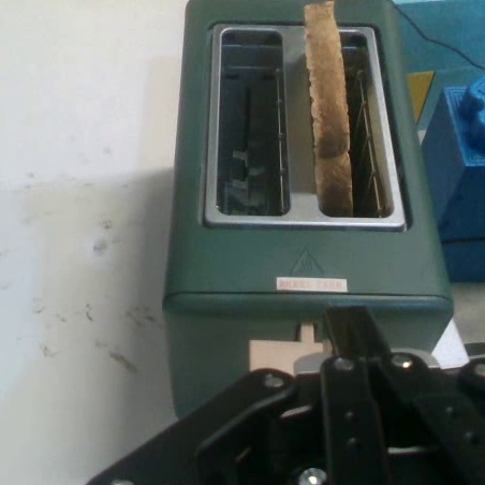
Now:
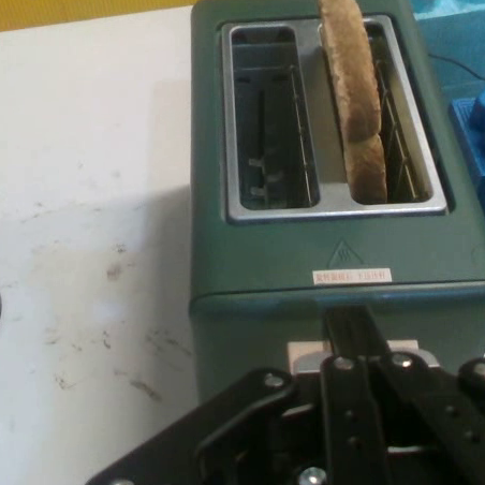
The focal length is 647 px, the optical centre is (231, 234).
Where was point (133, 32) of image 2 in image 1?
[132, 6]
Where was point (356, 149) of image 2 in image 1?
[326, 165]
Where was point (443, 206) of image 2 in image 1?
[401, 223]
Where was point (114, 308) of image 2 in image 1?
[98, 282]
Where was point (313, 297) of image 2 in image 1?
[275, 301]
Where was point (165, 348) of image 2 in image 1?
[144, 323]
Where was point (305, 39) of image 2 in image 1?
[291, 46]
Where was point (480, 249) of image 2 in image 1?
[429, 266]
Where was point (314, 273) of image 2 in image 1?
[278, 279]
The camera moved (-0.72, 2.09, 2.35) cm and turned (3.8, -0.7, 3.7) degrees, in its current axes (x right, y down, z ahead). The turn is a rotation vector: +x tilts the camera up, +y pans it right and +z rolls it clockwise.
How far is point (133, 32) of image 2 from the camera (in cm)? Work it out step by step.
In image 1: (132, 6)
Lens distortion: small
Without the rotation = (132, 6) rotated by (-3.8, 0.7, -3.7) degrees = (129, 60)
Parallax in y = 60 − 32 = 28 px
Pixels from centre = 60 − 234 = -174 px
Depth = (focal length × move down − pixels from centre × move ahead) / parallax = (647 × 2.09 − (-174) × 2.35) / 28 = (1352.23 − (-408.9)) / 28 = 1761.13 / 28 = 62.9 cm
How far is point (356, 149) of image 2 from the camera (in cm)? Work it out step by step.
In image 1: (326, 165)
Lens distortion: small
Without the rotation = (326, 165) rotated by (-3.8, 0.7, -3.7) degrees = (330, 202)
Parallax in y = 202 − 149 = 53 px
Pixels from centre = 202 − 234 = -32 px
Depth = (focal length × move down − pixels from centre × move ahead) / parallax = (647 × 2.09 − (-32) × 2.35) / 53 = (1352.23 − (-75.2)) / 53 = 1427.43 / 53 = 26.9 cm
